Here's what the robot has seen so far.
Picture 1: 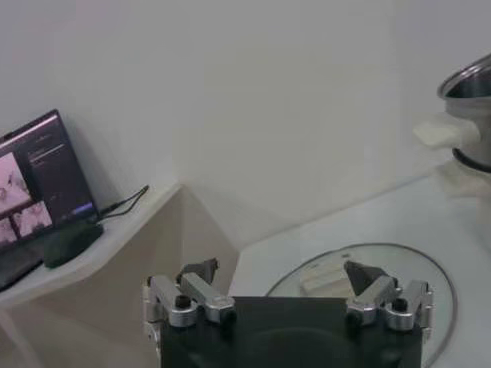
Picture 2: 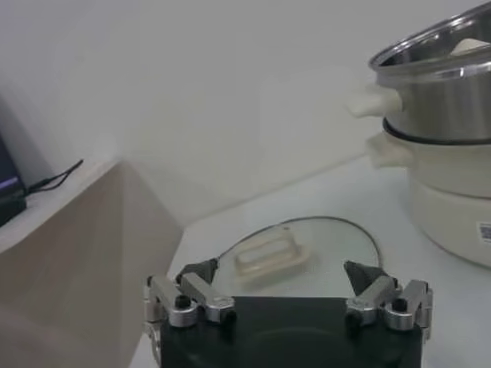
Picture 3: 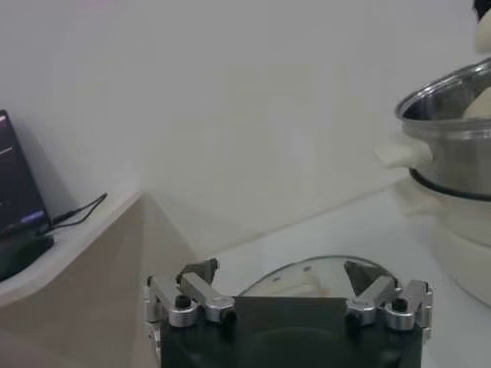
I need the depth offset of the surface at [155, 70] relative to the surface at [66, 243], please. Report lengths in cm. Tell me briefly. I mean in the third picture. by 12.4 centimetres
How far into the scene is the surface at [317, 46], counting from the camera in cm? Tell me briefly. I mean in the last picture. 60.4 centimetres from the camera.
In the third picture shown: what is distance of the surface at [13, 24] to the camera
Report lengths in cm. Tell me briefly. About 65.0 centimetres.
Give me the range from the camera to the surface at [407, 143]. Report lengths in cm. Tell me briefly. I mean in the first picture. Maybe 63.7 centimetres.
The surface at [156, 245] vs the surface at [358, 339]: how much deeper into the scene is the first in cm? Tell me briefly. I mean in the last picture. Approximately 63.6 centimetres.
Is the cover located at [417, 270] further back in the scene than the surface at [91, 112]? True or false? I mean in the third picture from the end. false
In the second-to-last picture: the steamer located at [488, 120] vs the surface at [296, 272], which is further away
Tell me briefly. It's the surface at [296, 272].
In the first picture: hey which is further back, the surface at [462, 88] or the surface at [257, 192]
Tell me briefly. the surface at [257, 192]
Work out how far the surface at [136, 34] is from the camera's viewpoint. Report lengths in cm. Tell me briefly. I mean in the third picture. The surface at [136, 34] sits about 63.3 centimetres away.
